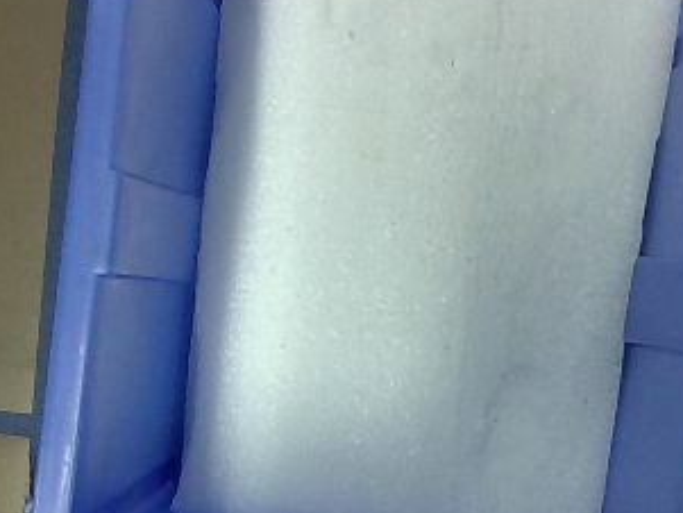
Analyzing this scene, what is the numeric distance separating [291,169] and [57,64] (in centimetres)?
11.3

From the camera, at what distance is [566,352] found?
40.1cm

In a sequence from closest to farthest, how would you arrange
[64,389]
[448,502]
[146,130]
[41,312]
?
[64,389], [146,130], [448,502], [41,312]

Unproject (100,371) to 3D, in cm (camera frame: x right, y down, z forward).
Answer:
(-7.3, 3.5, 32.0)

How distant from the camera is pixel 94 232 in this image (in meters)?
0.307

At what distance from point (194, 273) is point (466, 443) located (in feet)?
0.406

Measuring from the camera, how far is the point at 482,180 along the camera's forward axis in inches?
15.95

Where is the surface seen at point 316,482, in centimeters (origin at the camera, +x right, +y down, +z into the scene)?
(-1.0, 8.7, 40.2)

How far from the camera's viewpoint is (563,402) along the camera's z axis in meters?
0.400

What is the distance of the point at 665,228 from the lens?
37.4 cm

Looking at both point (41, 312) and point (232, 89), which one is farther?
point (41, 312)

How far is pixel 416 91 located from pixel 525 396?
0.123 m

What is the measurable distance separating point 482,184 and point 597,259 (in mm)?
53

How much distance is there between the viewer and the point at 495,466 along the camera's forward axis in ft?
1.313

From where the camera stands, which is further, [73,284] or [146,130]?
[146,130]

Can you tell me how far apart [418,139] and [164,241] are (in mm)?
106

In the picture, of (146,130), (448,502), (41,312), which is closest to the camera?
(146,130)

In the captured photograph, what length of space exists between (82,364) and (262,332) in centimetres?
11.0

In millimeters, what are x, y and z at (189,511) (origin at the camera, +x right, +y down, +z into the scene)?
(-59, 99, 405)

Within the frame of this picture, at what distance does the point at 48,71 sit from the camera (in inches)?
17.64

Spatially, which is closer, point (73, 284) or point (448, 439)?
point (73, 284)

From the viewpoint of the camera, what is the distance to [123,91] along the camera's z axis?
1.029 feet

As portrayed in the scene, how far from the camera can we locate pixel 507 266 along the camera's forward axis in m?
0.403
